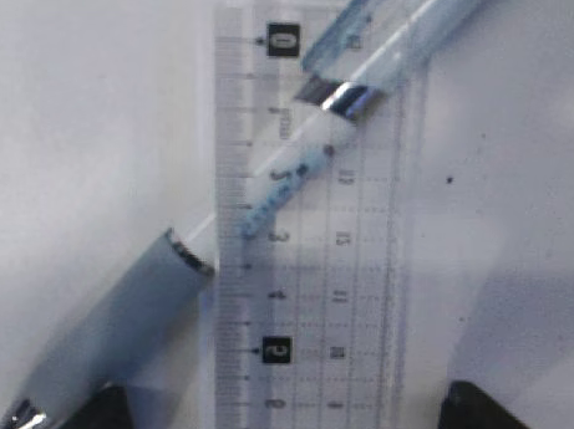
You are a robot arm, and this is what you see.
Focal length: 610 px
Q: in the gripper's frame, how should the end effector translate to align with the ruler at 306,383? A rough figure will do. right: 0.00 m, up: 0.01 m
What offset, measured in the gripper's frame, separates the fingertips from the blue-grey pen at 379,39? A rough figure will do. right: 0.02 m, up: 0.07 m, forward: 0.00 m
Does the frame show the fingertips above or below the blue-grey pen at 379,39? below
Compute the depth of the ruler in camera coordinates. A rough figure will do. 0.11 m
